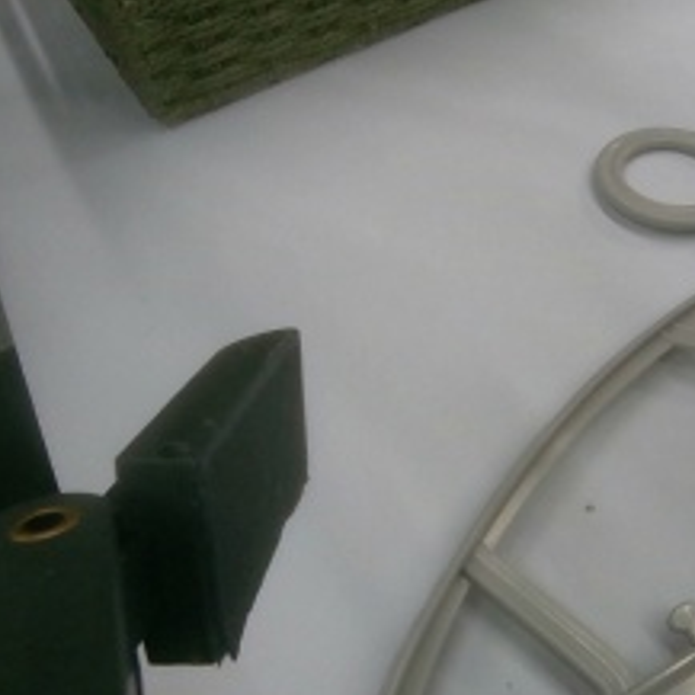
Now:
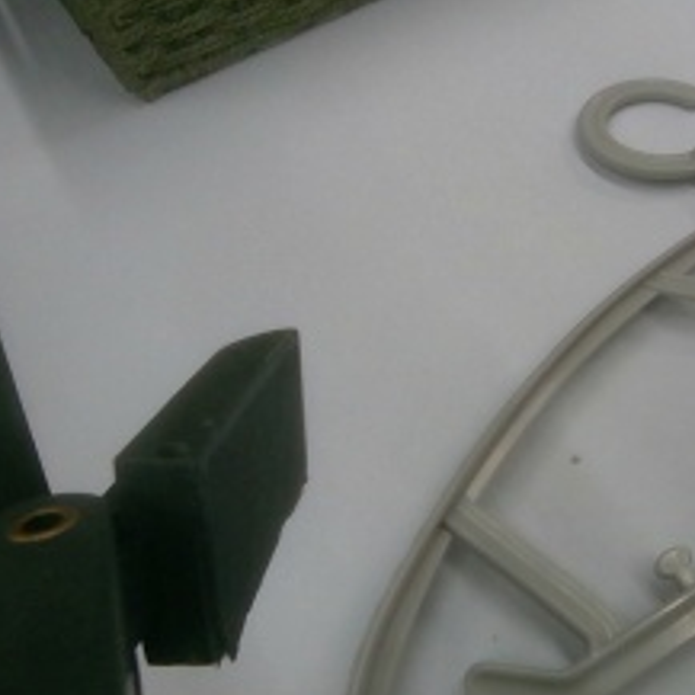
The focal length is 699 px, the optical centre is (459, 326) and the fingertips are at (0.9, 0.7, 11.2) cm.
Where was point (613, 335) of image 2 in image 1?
[630, 385]
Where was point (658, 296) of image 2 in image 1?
[673, 347]
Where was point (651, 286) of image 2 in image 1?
[667, 337]
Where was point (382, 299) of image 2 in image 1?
[399, 336]
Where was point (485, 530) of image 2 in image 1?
[502, 578]
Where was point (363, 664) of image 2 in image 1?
out of view
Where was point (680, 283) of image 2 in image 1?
[694, 335]
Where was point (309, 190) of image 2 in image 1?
[328, 223]
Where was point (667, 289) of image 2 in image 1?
[682, 341]
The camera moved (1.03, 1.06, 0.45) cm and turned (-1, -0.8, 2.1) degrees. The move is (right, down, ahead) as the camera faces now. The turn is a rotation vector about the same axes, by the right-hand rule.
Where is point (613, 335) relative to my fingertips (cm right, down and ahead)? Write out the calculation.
In image 1: (630, 385)
Lens distortion: small
Without the rotation = (630, 385) rotated by (1, 0.8, -2.1) degrees = (642, 366)
Parallax in y = 366 - 335 = 31 px
Pixels from centre = 366 - 326 = 40 px
Depth = (focal length * move down - pixels from centre * move ahead) / parallax = (699 * 1.06 - 40 * 0.45) / 31 = (740.94 - 18) / 31 = 722.94 / 31 = 23.3 cm
Right of the camera = (x - centre x) * depth / focal length = (613 - 459) * 23.3 / 699 = 5.1 cm
Down from the camera = (y - centre y) * depth / focal length = (335 - 326) * 23.3 / 699 = 0.3 cm
Offset = (right, down, depth) - fingertips = (5.1, 0.3, 23.3) - (0.9, 0.7, 11.2) = (4.2, -0.4, 12.1) cm
Between the fingers? no
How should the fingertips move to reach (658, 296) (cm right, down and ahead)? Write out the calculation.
In image 1: (673, 347)
Lens distortion: small
Without the rotation = (673, 347) rotated by (1, 0.8, -2.1) degrees = (684, 327)
Parallax in y = 327 - 296 = 31 px
Pixels from centre = 327 - 326 = 1 px
Depth = (focal length * move down - pixels from centre * move ahead) / parallax = (699 * 1.06 - 1 * 0.45) / 31 = (740.94 - 0.45) / 31 = 740.49 / 31 = 23.9 cm
Right of the camera = (x - centre x) * depth / focal length = (658 - 459) * 23.9 / 699 = 6.8 cm
Down from the camera = (y - centre y) * depth / focal length = (296 - 326) * 23.9 / 699 = -1.0 cm
Offset = (right, down, depth) - fingertips = (6.8, -1.0, 23.9) - (0.9, 0.7, 11.2) = (5.9, -1.7, 12.7) cm
Between the fingers? no
